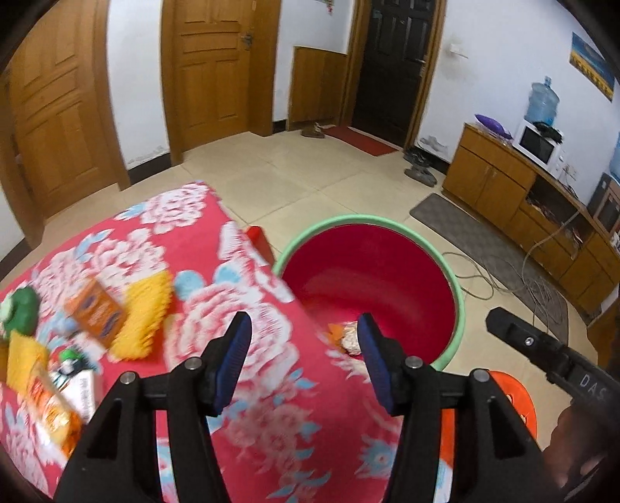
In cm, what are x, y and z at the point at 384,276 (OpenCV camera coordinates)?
(13.2, 3.4, 39.2)

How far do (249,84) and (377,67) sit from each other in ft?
4.421

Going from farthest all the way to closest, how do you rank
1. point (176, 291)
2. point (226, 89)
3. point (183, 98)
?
point (226, 89)
point (183, 98)
point (176, 291)

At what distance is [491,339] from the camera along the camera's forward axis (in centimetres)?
77.9

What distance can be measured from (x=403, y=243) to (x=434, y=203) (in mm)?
1370

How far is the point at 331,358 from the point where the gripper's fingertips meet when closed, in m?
0.073

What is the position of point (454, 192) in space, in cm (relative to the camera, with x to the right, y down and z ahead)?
(106.7, -45.9, 144.8)

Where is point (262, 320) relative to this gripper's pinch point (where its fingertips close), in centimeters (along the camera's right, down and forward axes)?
(-3.9, 2.2, 7.1)

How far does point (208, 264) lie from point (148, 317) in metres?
0.092

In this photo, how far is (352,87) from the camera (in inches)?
83.71

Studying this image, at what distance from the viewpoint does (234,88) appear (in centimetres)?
166.2

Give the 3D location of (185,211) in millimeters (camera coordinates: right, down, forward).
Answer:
(-170, -61, 296)

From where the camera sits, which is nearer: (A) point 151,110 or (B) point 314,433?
(B) point 314,433

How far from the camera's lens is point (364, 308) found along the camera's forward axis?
46.6 centimetres

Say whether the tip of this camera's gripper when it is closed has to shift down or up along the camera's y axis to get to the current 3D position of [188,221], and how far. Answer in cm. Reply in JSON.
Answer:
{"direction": "up", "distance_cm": 8.1}

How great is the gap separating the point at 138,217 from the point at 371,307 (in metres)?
0.445

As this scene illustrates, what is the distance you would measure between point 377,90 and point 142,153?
2.307 metres

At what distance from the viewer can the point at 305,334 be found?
0.640 feet

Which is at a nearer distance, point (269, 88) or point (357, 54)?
point (269, 88)

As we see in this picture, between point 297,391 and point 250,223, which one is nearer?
point 297,391

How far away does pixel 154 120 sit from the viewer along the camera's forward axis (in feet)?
3.884

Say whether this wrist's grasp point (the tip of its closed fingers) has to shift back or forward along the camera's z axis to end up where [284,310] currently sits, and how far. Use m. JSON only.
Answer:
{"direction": "forward", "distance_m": 0.079}

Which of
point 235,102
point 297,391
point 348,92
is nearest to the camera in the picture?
point 297,391

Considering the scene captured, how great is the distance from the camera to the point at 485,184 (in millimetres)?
1219

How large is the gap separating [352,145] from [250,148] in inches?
36.45

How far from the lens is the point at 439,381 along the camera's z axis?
6.5 cm

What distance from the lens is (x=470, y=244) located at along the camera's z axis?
1.186 meters
